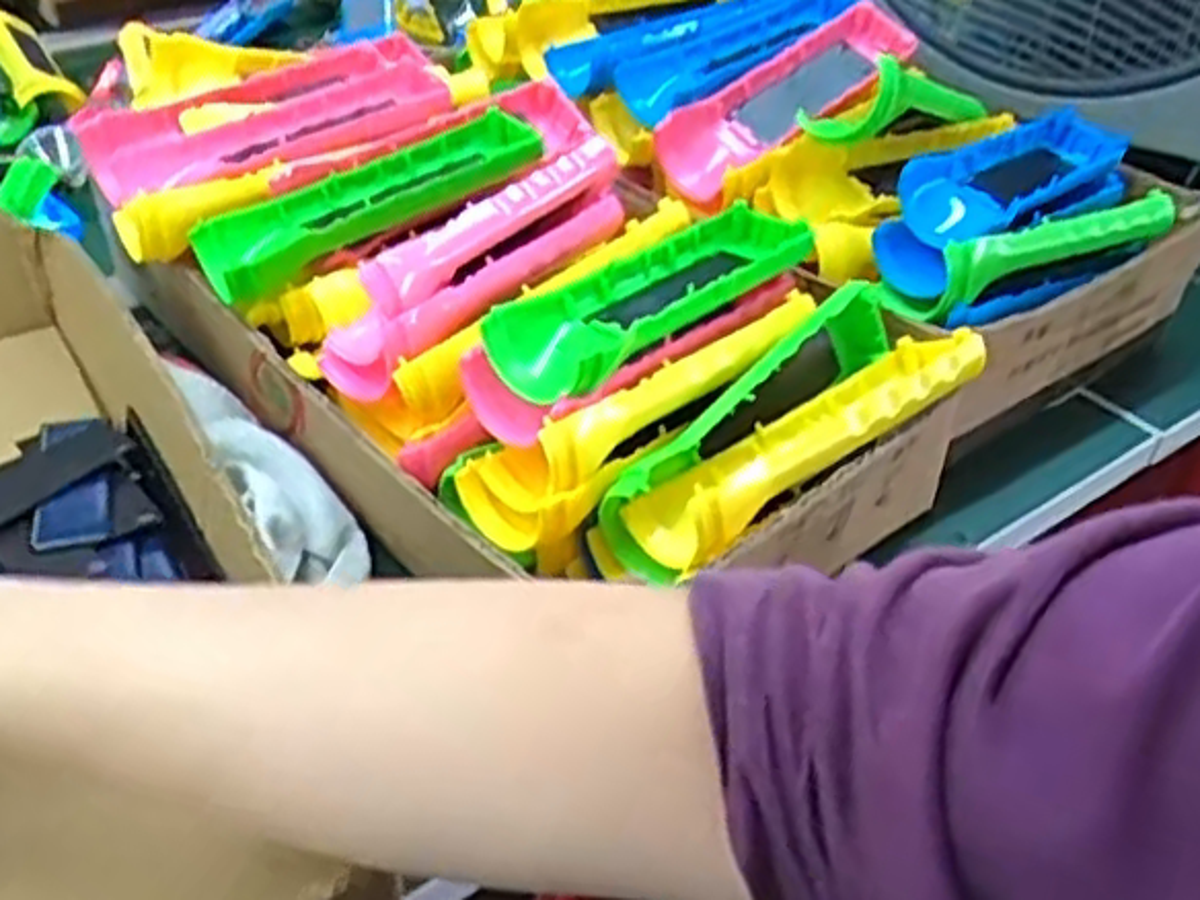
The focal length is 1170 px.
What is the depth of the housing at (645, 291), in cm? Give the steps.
Edges: (493, 371), (813, 233)
Actual span ≈ 13.4 cm
Apparent span = √((813 − 493)² + (371 − 233)²) = 348 px
Distance = focal length × actual span ÷ apparent span = 1170 × 13.4 ÷ 348 = 45.1 cm
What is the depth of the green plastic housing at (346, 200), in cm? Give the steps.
Edges: (201, 271), (541, 136)
Actual span ≈ 16.1 cm
Apparent span = √((541 − 201)² + (271 − 136)²) = 366 px
Distance = focal length × actual span ÷ apparent span = 1170 × 16.1 ÷ 366 = 51.5 cm
